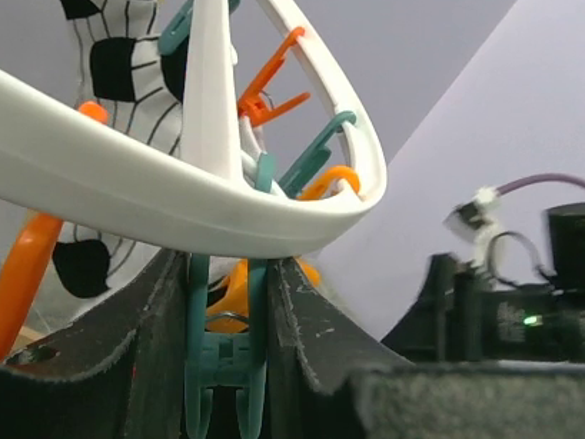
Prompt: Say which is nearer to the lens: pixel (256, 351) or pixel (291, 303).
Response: pixel (291, 303)

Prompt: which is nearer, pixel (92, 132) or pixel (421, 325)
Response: pixel (92, 132)

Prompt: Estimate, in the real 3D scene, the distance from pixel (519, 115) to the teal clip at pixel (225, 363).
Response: roughly 83.1cm

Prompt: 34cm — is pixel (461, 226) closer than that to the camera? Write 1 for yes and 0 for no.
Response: 0

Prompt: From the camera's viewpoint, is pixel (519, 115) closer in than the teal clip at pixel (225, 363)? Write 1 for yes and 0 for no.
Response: 0

